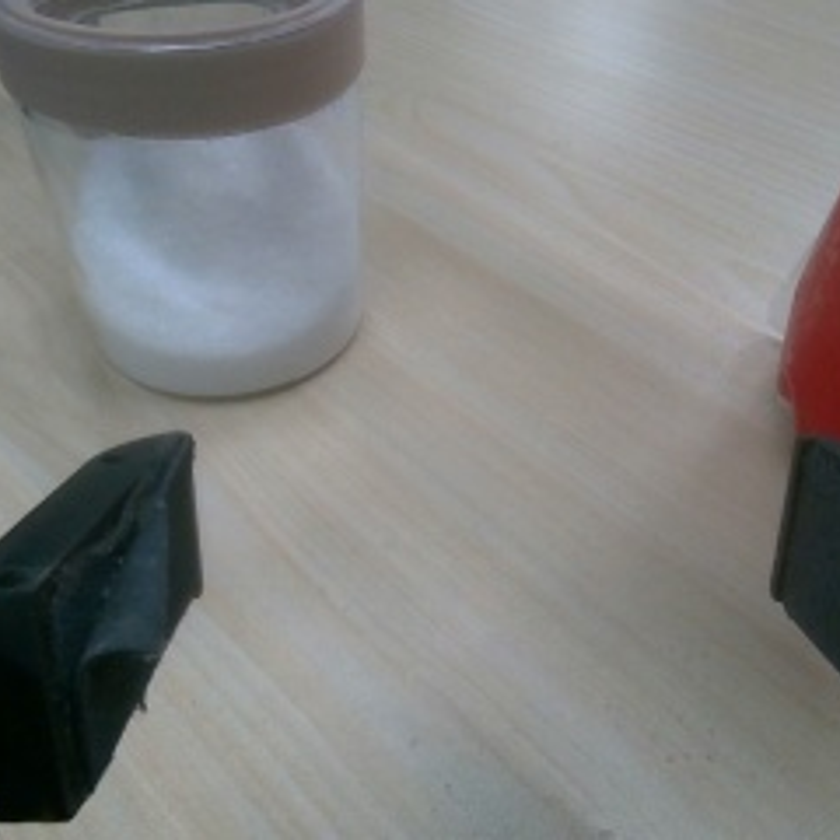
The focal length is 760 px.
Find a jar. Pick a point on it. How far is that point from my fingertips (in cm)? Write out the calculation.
Where the fingertips would meet: at (474, 478), depth ≈ 11.2 cm
Jar: at (187, 96), depth ≈ 14.1 cm
Forward = object depth − fingertip depth = 14.1 − 11.2 = 2.9 cm
Right of the fingertips ≈ -5.1 cm
Down from the fingertips ≈ -6.9 cm
Distance = √(forward² + right² + down²) = √(2.9² + (-5.1)² + (-6.9)²) = 9.1 cm
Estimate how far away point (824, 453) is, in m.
0.08
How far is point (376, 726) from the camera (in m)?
0.15
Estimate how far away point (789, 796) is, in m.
0.14
